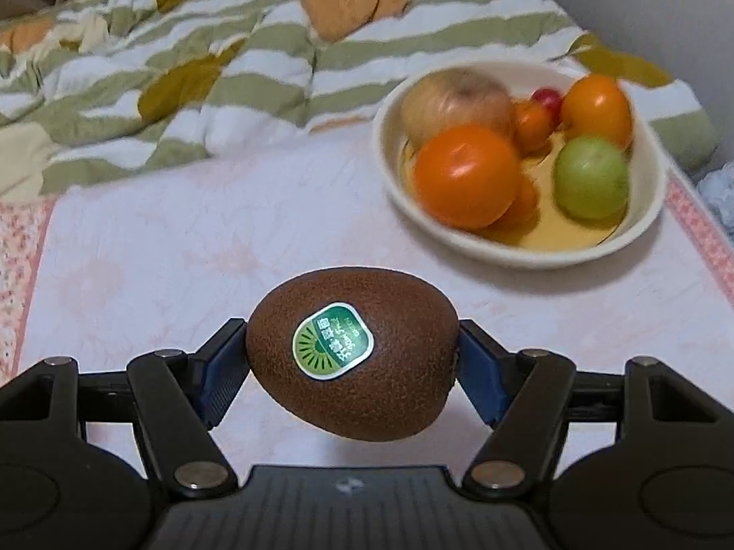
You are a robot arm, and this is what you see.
Hooking the cream oval bowl at (649, 213) and towing it leftward across the picture would take it which way, toward the centre or away from the centre? toward the centre
Does the part of the cream oval bowl at (649, 213) fall inside the right half of the frame? yes
